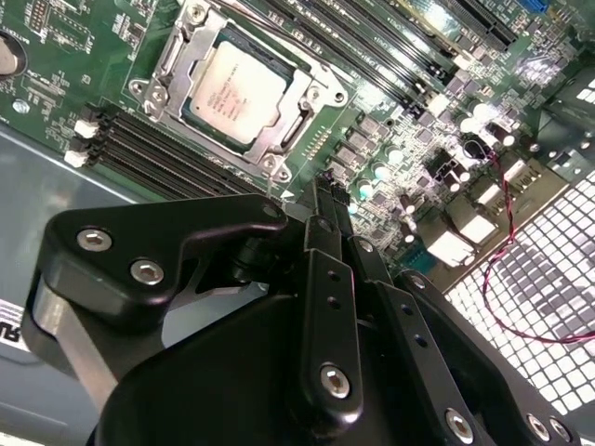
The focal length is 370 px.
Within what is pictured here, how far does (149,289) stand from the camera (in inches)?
2.65

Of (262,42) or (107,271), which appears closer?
(107,271)

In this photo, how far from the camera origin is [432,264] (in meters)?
0.242

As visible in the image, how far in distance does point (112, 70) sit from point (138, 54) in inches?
0.72

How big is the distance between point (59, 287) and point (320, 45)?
0.164 m

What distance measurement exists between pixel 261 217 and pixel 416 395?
0.060 m

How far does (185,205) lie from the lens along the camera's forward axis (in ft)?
0.310

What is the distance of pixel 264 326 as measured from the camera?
78 mm

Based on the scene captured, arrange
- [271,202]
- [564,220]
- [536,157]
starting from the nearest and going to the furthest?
[271,202] → [564,220] → [536,157]

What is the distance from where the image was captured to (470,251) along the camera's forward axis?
0.214 meters

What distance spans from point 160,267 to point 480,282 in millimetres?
187

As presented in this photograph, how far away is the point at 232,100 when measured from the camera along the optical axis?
0.635 ft

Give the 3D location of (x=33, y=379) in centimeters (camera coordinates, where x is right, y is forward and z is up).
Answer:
(-9.5, 13.1, -5.7)

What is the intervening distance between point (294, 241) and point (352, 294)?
3.0 centimetres

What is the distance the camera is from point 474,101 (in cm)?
19.5

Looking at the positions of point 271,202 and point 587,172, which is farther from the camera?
point 587,172

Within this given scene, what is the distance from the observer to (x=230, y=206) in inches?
4.07

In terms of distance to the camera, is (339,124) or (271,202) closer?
(271,202)

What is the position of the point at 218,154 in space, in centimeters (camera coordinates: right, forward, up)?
(-4.6, 21.6, 3.9)

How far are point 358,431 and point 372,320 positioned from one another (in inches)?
1.37

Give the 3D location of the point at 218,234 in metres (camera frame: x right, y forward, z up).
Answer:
(-0.020, 0.093, -0.003)

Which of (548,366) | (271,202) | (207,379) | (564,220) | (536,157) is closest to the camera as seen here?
(207,379)

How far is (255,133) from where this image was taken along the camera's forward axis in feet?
0.668
